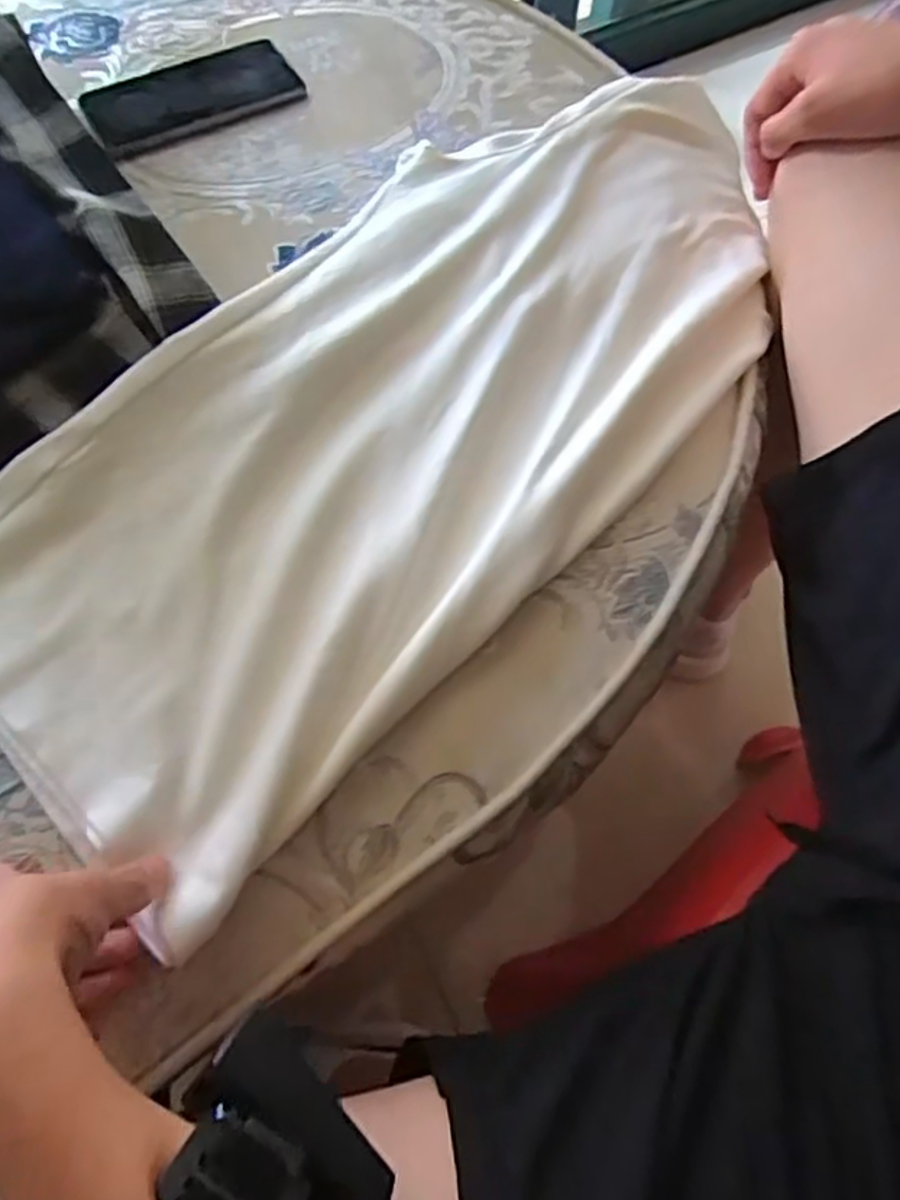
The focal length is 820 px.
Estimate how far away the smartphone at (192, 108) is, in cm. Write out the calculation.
Opposite edges: (92, 130), (291, 66)
True span across the line of sight ≈ 15.6 cm
Span in pixels = √((291 - 92)² + (130 - 66)²) = 209 px
Depth = focal length × true span / span in pixels = 820 × 15.6 / 209 = 61.2 cm
